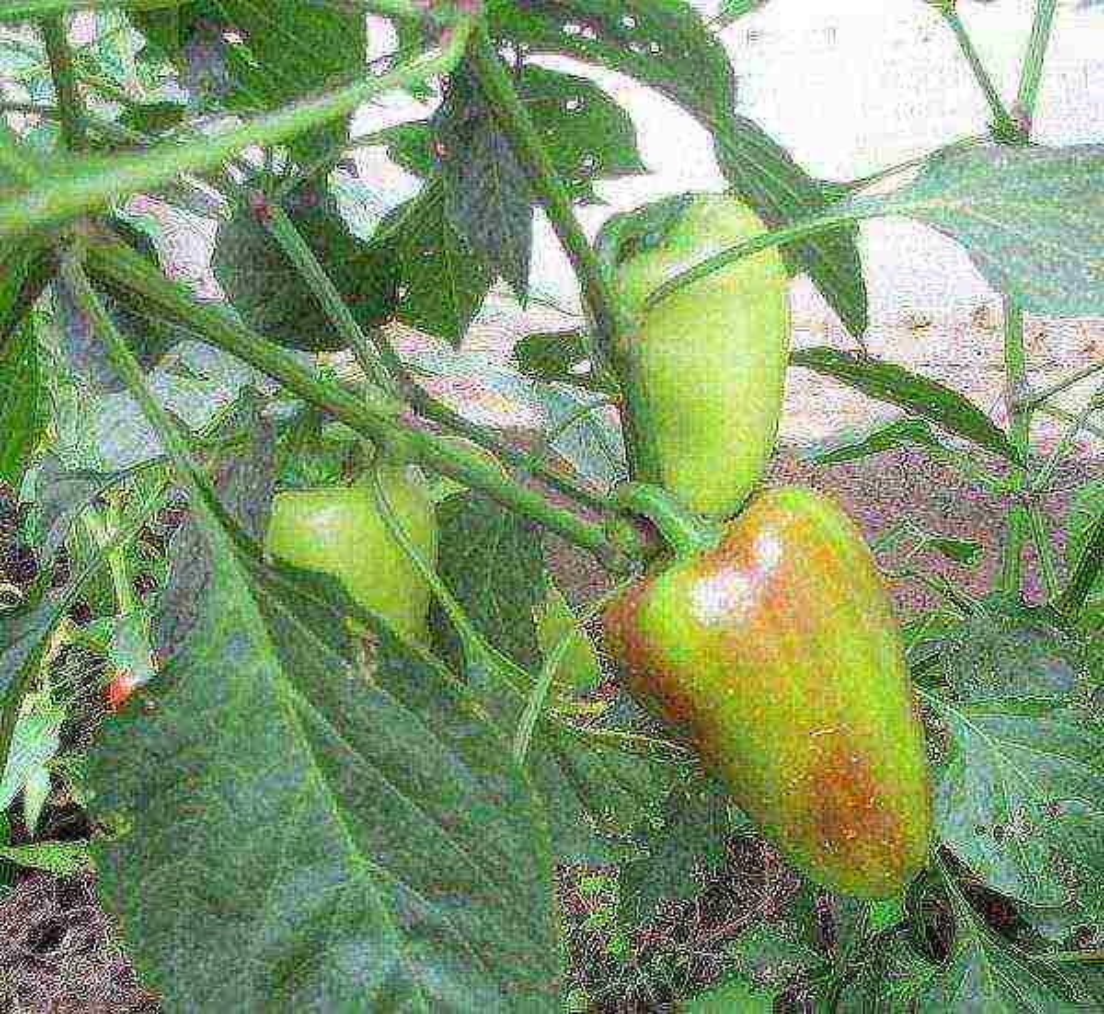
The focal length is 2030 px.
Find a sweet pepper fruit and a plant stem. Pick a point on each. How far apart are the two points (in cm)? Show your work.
Sweet pepper fruit: at (792, 687), depth ≈ 49.3 cm
Plant stem: at (341, 400), depth ≈ 49.1 cm
Gap across the image ≈ 13.0 cm
Depth gap = 49.3 − 49.1 = 0.2 cm
Total distance = √(gap across the image² + depth gap²) = √(13.0² + 0.2²) = 13.0 cm
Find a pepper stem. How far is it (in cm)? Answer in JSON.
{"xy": [670, 518], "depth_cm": 49.3}
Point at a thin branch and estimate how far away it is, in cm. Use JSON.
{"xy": [547, 186], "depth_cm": 47.2}
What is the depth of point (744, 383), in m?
0.53
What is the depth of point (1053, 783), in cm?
64.4
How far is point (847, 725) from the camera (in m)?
0.50
